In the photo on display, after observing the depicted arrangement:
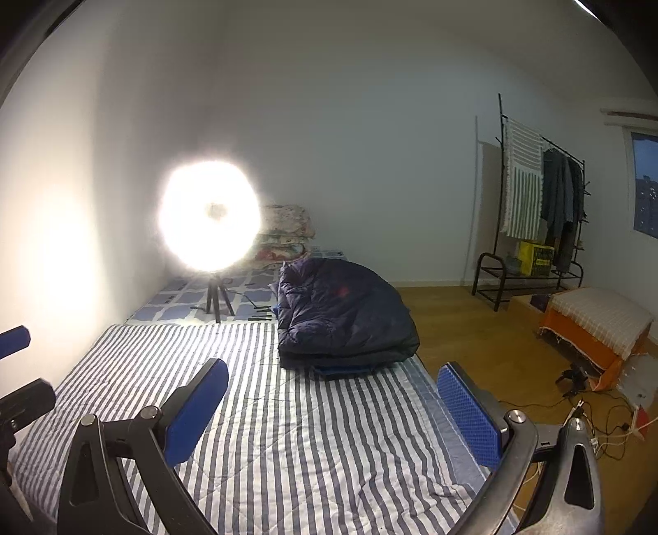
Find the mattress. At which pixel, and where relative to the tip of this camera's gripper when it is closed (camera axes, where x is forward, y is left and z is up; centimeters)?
(288,432), offset (26.5, 7.1, -22.5)

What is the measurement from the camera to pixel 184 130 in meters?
1.09

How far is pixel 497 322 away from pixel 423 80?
194.2 cm

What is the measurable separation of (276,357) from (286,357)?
0.516 ft

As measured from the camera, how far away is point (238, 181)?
618 millimetres

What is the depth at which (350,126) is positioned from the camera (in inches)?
61.94

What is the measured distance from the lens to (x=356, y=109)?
152.9 cm

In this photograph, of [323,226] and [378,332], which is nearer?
[378,332]

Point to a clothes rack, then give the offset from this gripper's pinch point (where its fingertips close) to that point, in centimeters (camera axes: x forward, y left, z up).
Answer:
[538, 214], offset (139.9, -176.9, 62.7)

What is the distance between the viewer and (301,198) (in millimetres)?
1716

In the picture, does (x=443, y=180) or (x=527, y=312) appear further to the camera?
(x=443, y=180)

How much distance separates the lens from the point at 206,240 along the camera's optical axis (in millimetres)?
662

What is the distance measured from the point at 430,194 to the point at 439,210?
0.15 m

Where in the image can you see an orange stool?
[596, 325]

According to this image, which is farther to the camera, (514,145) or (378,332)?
(514,145)

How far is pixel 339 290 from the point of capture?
23.70 inches

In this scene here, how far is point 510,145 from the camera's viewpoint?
1.33 metres

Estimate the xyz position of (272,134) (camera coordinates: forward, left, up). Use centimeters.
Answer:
(152.6, 38.8, 104.6)

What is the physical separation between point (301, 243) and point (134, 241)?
0.82m

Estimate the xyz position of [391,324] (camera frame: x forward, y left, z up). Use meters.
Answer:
(0.495, -0.128, -0.079)
